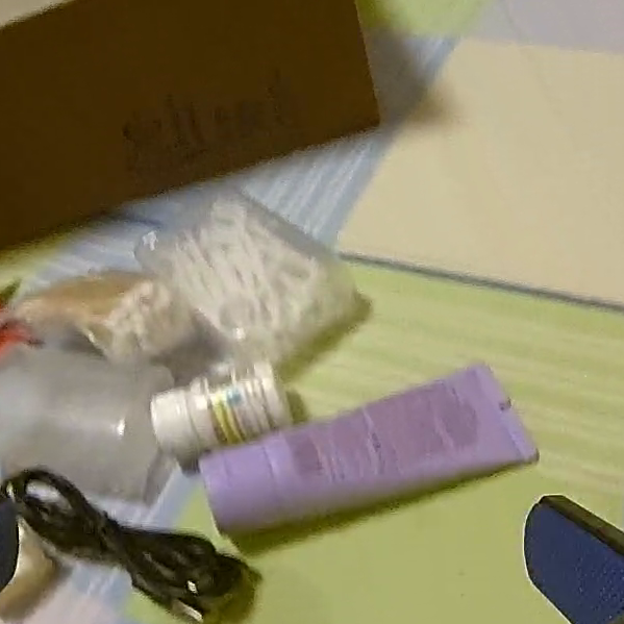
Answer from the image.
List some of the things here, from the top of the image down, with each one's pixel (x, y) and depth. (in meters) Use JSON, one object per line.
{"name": "clear plastic bag", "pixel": [270, 292], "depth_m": 0.307}
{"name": "clear plastic bag", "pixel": [126, 317], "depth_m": 0.296}
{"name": "purple tube", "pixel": [462, 424], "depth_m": 0.263}

